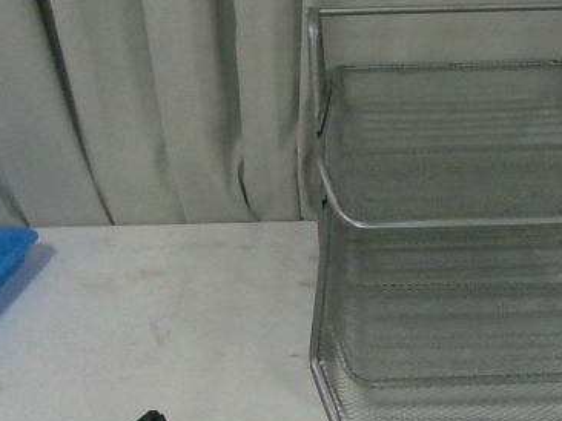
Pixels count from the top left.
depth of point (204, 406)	19.3 inches
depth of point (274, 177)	28.3 inches
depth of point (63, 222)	30.6 inches
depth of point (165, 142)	28.4 inches
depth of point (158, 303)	24.7 inches
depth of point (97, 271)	27.5 inches
